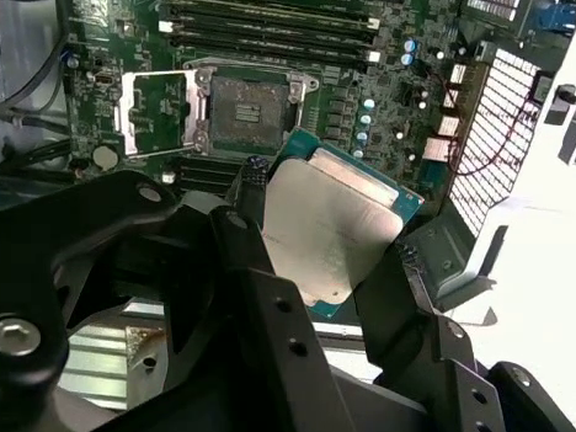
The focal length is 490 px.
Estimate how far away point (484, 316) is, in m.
0.306
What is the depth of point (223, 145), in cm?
39.6
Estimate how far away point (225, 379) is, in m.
0.077
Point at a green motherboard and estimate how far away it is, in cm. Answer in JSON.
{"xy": [197, 65], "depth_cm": 36.3}
